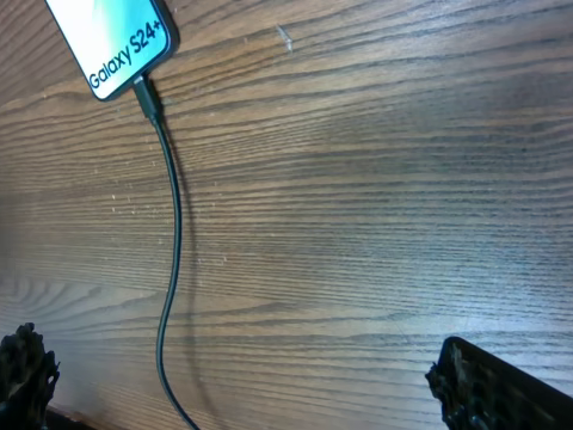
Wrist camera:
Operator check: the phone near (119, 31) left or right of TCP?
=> left
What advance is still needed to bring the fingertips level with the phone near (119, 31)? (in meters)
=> 0.165 m
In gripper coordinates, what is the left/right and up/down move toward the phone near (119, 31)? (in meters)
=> left: 0.074 m, up: 0.074 m
